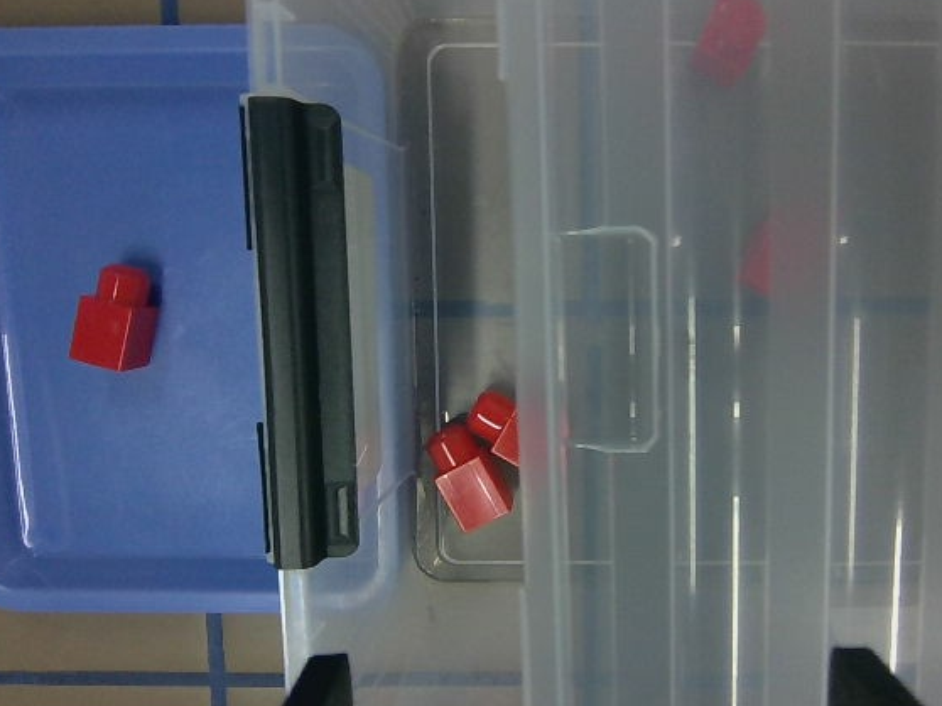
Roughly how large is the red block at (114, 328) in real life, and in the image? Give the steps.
Physical size ≈ 6.0 cm
Opposite edges: (108, 369), (126, 265)
Size in the image = sqrt((126 - 108)^2 + (369 - 265)^2) = 106 px
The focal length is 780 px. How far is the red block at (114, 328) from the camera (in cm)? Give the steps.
Depth = focal length * physical size / size in the image = 780 * 6.0 / 106 = 44.2 cm
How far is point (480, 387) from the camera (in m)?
0.47
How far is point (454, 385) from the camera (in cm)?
46.7
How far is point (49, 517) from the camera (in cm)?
48.3
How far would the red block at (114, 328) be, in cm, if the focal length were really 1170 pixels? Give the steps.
Depth = focal length * physical size / size in the image = 1170 * 6.0 / 106 = 66.2 cm
